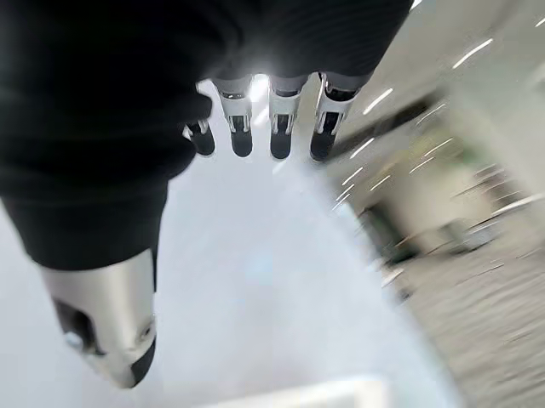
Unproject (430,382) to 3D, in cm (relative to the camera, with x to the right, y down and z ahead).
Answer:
(34.6, 33.7, 53.9)

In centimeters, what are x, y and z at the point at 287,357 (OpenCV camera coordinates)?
(6.5, 32.1, 61.0)

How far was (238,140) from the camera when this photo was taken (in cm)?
17.5

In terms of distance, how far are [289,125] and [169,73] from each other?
11.4cm

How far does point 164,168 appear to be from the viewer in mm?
62

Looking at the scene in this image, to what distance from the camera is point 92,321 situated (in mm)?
61

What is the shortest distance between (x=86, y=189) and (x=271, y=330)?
64.5 centimetres

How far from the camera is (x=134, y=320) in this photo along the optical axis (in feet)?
0.223

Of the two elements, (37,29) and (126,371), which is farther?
(126,371)

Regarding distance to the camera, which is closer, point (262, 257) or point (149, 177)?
point (149, 177)

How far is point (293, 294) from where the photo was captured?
63.7 cm

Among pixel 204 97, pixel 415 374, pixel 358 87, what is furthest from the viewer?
pixel 415 374

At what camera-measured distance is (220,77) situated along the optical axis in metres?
0.096

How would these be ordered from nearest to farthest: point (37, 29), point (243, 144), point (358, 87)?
point (37, 29) → point (358, 87) → point (243, 144)

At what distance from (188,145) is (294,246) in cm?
61.0

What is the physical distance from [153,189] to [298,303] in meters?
0.619

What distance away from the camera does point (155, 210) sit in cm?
6.6

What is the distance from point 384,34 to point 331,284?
1.980 ft

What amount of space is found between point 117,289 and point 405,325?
2.136ft

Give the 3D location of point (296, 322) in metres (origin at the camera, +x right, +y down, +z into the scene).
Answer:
(0.088, 0.247, 0.622)

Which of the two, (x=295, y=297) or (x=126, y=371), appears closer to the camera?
(x=126, y=371)

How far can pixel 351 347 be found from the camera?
0.584 meters

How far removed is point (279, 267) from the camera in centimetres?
65.9
